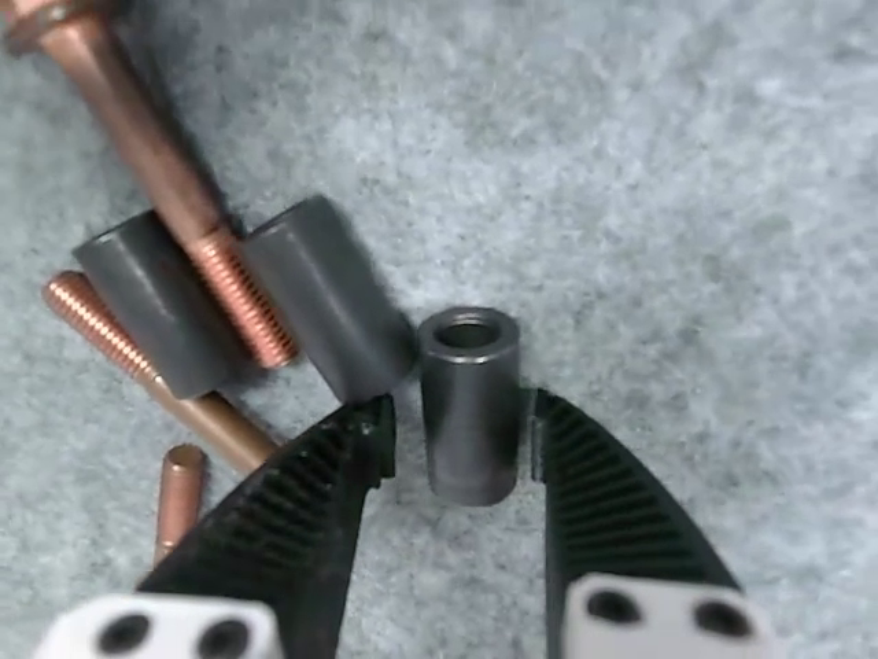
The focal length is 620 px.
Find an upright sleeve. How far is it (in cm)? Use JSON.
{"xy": [469, 378], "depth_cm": 11.1}
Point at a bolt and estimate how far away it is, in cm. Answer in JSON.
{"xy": [131, 116], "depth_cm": 10.3}
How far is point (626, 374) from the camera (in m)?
0.119
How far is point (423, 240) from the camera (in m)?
0.113
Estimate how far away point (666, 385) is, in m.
0.118
